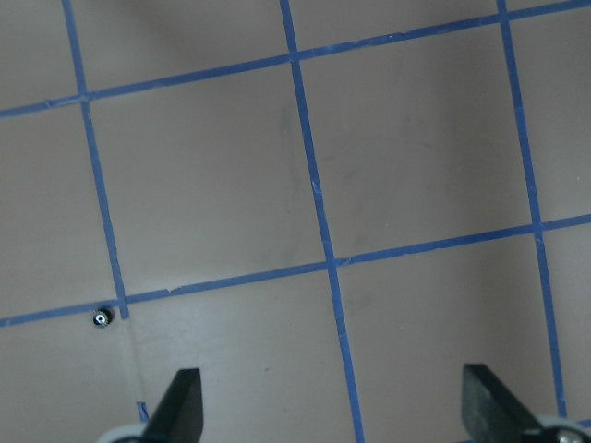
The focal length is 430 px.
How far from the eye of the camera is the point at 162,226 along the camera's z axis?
49.1 centimetres

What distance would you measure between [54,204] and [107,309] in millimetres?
135

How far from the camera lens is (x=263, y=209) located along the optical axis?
19.21 inches

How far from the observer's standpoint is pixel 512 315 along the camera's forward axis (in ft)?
1.612

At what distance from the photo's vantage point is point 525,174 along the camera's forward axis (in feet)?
1.577

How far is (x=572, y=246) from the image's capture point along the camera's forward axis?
1.592ft

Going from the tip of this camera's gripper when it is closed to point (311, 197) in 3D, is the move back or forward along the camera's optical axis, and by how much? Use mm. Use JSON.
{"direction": "forward", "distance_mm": 326}

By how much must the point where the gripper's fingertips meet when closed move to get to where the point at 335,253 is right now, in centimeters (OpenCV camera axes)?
(3.2, -2.3, 32.9)

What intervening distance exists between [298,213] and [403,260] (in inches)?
5.14

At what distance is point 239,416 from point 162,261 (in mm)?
203

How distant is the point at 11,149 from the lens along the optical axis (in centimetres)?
48.7

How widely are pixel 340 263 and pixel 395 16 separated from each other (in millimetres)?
282

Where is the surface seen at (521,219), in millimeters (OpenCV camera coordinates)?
(254, -4, 484)

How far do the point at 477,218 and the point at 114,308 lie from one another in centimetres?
42.9

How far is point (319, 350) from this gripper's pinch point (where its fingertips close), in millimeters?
349

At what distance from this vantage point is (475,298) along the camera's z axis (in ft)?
1.610

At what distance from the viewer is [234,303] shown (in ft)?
1.624

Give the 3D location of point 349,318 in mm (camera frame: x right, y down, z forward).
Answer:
(61, 111, 494)

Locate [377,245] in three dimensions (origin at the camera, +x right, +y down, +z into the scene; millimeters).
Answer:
(92, 25, 489)

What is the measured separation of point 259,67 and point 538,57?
310 millimetres

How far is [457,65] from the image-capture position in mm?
474

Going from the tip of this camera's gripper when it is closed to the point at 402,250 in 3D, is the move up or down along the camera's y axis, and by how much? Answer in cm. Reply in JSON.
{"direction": "up", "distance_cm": 2.6}
